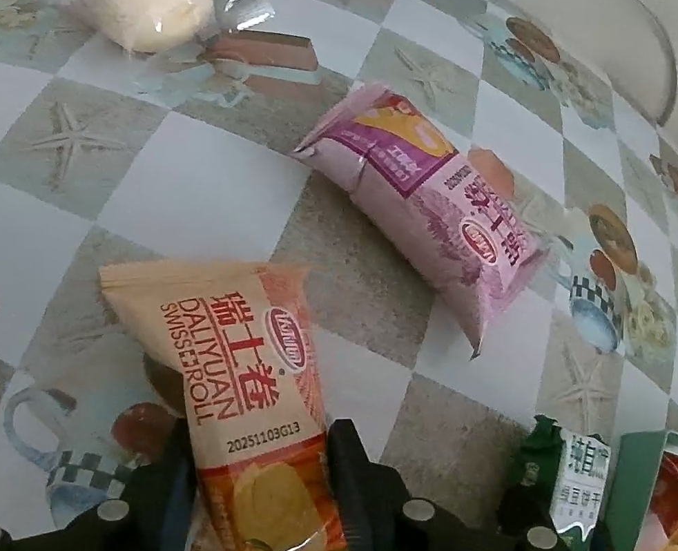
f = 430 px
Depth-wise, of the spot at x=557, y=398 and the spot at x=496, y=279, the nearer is the spot at x=496, y=279.
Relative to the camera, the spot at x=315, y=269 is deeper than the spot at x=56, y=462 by 5.2 cm.
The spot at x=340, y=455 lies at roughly 10.0 cm from the camera.
